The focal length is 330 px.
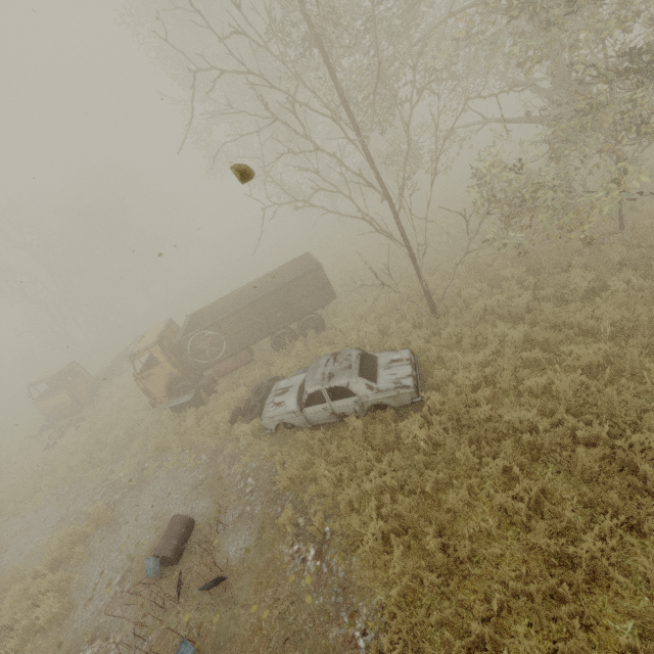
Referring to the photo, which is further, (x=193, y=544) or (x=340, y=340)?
(x=340, y=340)

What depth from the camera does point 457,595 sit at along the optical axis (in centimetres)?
465

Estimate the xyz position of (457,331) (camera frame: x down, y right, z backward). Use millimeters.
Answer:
(125, 3539, -8883)

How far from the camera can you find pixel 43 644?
22.7ft

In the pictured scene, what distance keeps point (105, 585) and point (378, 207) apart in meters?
24.0

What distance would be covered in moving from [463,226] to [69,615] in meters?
17.9

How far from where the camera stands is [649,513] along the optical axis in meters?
4.34

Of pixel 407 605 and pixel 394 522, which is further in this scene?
pixel 394 522

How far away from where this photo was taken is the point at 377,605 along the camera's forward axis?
16.3 feet

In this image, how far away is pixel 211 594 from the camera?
6066mm

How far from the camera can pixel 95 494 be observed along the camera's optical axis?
35.2 feet

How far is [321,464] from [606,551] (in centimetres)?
470

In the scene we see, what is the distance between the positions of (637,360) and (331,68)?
27.8 ft

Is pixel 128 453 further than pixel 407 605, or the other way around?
pixel 128 453

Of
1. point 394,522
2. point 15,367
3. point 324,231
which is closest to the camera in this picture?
point 394,522

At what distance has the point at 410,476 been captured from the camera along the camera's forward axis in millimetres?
6438

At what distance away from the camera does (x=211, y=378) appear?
12125 millimetres

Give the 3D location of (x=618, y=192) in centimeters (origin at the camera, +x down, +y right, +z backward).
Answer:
(-279, 607, -680)

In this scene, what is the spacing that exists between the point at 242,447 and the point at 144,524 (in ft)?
10.00

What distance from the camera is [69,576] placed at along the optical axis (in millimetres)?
8141

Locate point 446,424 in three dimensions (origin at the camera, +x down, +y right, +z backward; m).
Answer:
(2.01, 2.45, -6.74)

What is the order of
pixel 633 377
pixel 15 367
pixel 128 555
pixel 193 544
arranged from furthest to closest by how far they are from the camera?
pixel 15 367, pixel 128 555, pixel 193 544, pixel 633 377
